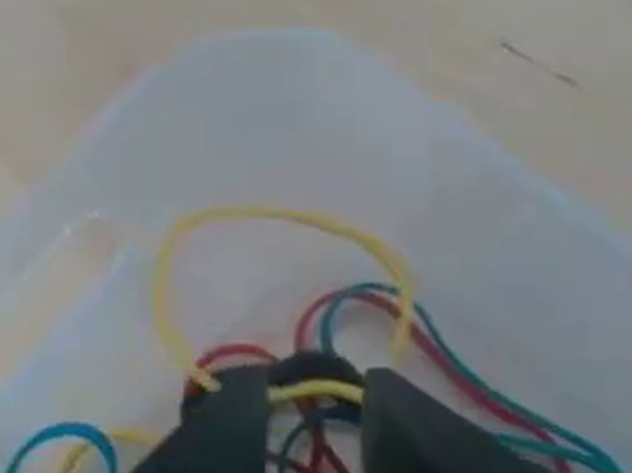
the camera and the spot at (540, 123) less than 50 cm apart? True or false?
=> true
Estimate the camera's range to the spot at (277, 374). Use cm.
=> about 15.0 cm
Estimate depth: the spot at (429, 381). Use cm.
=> about 17.1 cm
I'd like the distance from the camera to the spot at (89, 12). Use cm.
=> about 22.0 cm
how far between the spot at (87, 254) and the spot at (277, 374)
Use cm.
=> about 7.1 cm
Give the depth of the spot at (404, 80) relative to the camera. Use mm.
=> about 201 mm
